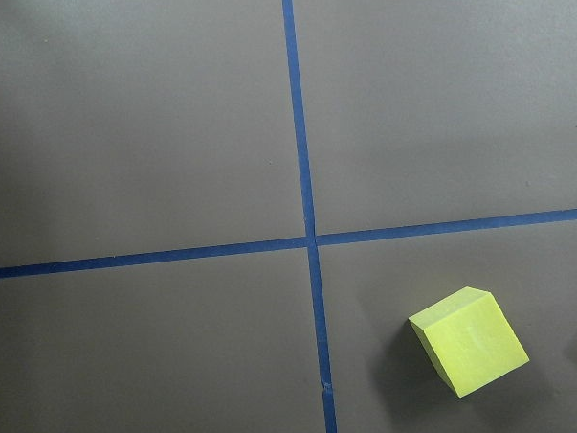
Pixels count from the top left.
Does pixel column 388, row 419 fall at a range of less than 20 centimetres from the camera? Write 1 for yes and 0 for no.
0

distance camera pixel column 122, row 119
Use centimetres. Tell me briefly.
Somewhere near 43.9 centimetres.

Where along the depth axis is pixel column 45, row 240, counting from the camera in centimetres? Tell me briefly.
Around 43.3 centimetres.

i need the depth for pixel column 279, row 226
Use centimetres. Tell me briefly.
The depth is 42.2 centimetres.

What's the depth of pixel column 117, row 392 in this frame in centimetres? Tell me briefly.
It's roughly 41.8 centimetres from the lens.

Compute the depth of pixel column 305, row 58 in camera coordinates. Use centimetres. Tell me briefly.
Roughly 43.4 centimetres from the viewpoint.

